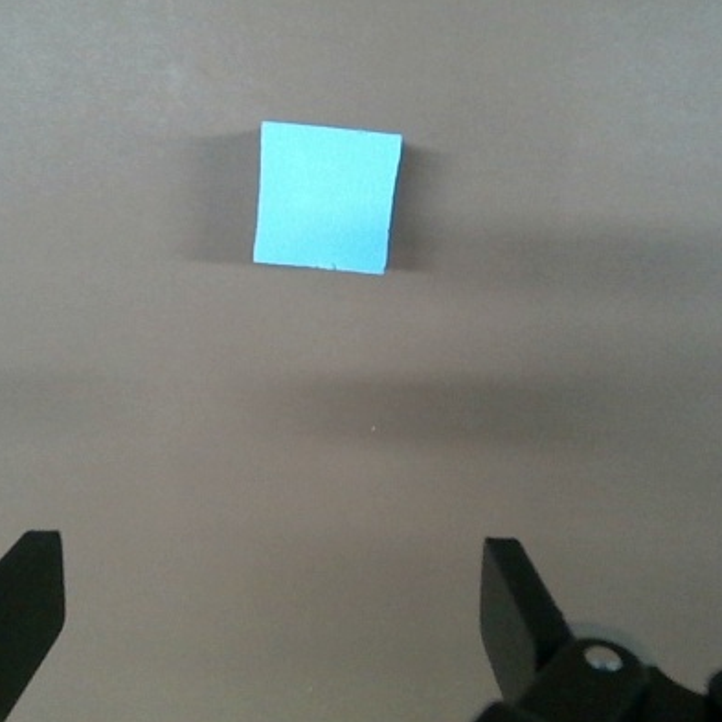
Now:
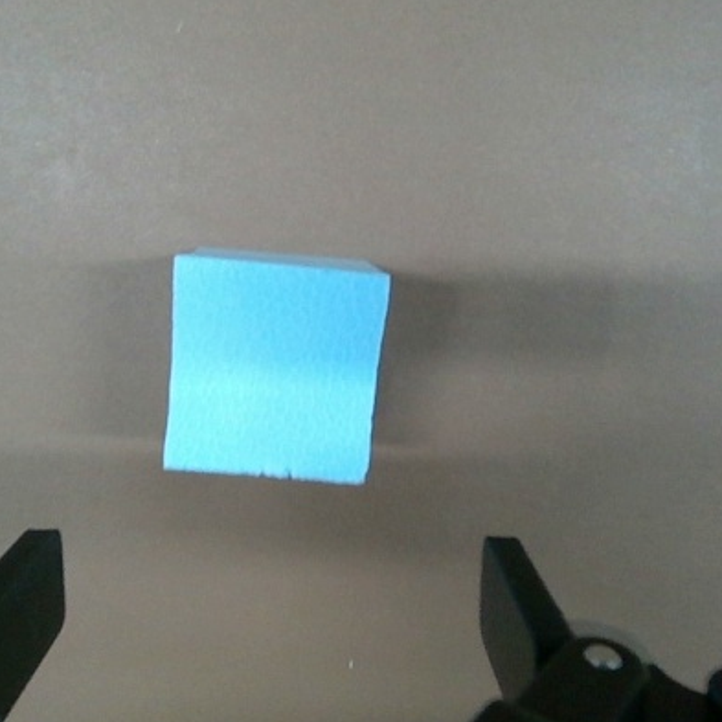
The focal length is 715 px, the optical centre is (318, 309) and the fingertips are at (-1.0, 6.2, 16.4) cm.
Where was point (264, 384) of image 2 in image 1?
[319, 207]
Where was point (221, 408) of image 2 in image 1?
[291, 223]
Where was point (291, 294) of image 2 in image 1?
[336, 148]
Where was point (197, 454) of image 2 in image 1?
[275, 252]
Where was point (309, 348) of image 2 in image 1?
[348, 184]
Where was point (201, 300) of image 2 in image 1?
[279, 150]
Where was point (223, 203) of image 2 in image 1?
[287, 93]
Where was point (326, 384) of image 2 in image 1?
[359, 208]
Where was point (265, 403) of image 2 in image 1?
[319, 219]
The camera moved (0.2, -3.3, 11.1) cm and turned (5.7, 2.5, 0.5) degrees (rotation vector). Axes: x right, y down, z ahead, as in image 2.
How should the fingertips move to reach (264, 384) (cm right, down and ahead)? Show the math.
Same point in image 1: (319, 207)
Lens distortion: small
With the camera's turn undone = (319, 207) rotated by (-5.7, -2.5, -0.5) degrees = (287, 279)
Disparity in y = 279 − 384 = -105 px
Pixels from centre = 279 − 309 = -30 px
Depth = (focal length × move down − pixels from centre × move ahead) / disparity = (715 × (-3.3) − (-30) × 11.1) / (-105) = (-2359.5 − (-333)) / (-105) = -2026.5 / (-105) = 19.3 cm
Right of the camera = (x − centre x) × depth / focal length = (264 − 318) × 19.3 / 715 = -1.5 cm
Down from the camera = (y − centre y) × depth / focal length = (384 − 309) × 19.3 / 715 = 2.0 cm
Offset = (right, down, depth) − fingertips = (-1.5, 2.0, 19.3) − (-1.0, 6.2, 16.4) = (-0.5, -4.2, 2.9) cm
Between the fingers? no
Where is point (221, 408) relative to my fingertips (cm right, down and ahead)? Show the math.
Same point in image 1: (291, 223)
Lens distortion: small
With the camera's turn undone = (291, 223) rotated by (-5.7, -2.5, -0.5) degrees = (260, 295)
Disparity in y = 295 − 408 = -113 px
Pixels from centre = 295 − 309 = -14 px
Depth = (focal length × move down − pixels from centre × move ahead) / disparity = (715 × (-3.3) − (-14) × 11.1) / (-113) = (-2359.5 − (-155.4)) / (-113) = -2204.1 / (-113) = 19.5 cm
Right of the camera = (x − centre x) × depth / focal length = (221 − 318) × 19.5 / 715 = -2.6 cm
Down from the camera = (y − centre y) × depth / focal length = (408 − 309) × 19.5 / 715 = 2.7 cm
Offset = (right, down, depth) − fingertips = (-2.6, 2.7, 19.5) − (-1.0, 6.2, 16.4) = (-1.6, -3.5, 3.1) cm
Between the fingers? no
